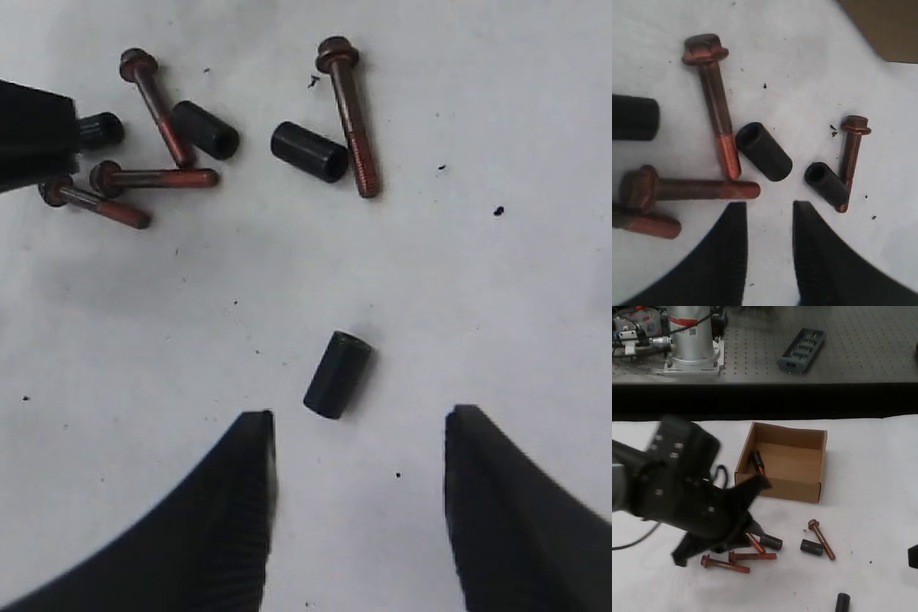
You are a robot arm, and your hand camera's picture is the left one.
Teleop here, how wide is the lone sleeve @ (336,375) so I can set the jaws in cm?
2.1 centimeters
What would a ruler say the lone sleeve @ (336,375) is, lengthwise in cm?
3.6 centimeters
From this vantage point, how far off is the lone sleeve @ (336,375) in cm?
26.0 centimeters
